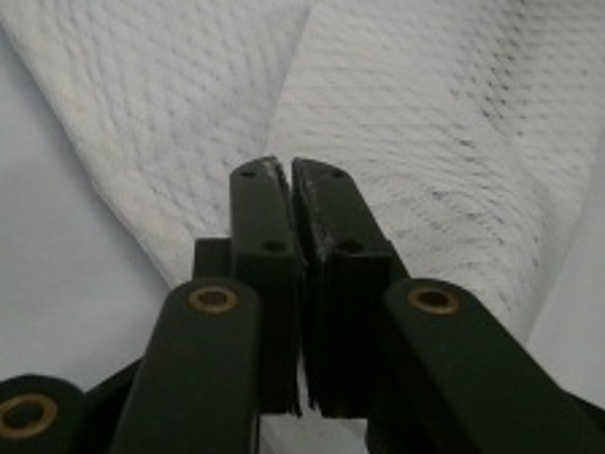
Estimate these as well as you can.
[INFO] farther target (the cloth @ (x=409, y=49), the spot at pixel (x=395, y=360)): the cloth @ (x=409, y=49)
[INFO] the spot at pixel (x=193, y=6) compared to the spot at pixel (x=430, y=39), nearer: the spot at pixel (x=193, y=6)
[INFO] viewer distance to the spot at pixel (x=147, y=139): 14.4 cm
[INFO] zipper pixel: not found
